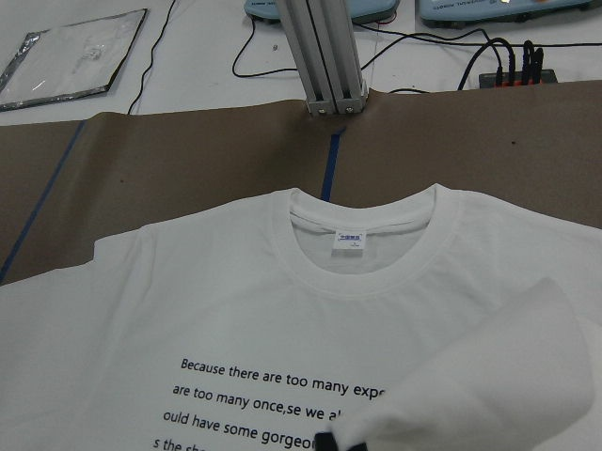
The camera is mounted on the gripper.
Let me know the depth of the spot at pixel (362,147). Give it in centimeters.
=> 48.3 cm
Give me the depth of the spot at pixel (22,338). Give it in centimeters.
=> 47.2 cm
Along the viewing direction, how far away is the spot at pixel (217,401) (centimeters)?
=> 37.8 cm
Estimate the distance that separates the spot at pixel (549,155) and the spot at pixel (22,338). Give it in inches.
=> 22.7 in
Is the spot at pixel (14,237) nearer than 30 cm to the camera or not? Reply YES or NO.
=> NO
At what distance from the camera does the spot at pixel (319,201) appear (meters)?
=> 0.459 m
